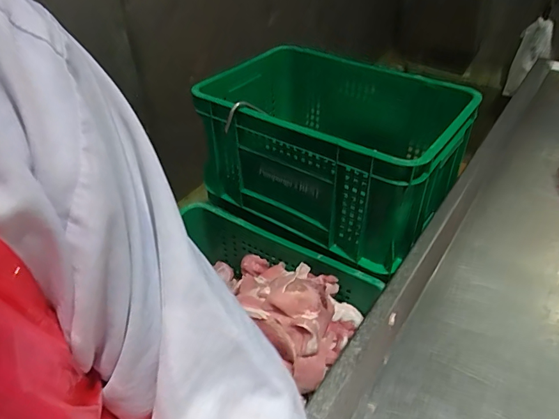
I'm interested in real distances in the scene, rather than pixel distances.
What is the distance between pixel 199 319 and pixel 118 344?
52 millimetres

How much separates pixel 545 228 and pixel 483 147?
13.41 inches

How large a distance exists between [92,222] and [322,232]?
0.680 metres

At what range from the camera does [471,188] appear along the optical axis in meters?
0.955

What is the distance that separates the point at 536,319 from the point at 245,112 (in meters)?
0.608

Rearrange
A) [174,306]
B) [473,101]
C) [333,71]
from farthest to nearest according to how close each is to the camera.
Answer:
1. [333,71]
2. [473,101]
3. [174,306]

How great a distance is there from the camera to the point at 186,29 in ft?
3.874

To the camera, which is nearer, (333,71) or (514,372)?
(514,372)

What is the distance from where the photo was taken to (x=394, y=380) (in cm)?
57.2

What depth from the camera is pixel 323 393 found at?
54.0 cm

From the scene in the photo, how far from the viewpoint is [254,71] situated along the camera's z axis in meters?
1.004

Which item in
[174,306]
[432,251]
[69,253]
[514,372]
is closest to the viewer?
[69,253]

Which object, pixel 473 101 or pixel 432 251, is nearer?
pixel 432 251

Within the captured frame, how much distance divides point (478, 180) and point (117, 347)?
0.945 metres

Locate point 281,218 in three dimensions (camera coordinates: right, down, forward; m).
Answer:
(0.004, 0.018, 0.911)

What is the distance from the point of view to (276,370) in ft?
1.129

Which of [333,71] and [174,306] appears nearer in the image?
[174,306]

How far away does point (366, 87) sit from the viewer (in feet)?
3.496

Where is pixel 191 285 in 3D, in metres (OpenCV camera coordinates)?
(-0.059, 0.051, 0.283)

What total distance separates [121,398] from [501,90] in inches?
92.71

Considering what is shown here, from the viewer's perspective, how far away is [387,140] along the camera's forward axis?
41.12 inches

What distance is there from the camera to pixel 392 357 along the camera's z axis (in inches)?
23.43

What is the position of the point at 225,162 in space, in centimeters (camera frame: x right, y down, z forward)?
(-11.7, -10.3, 92.6)
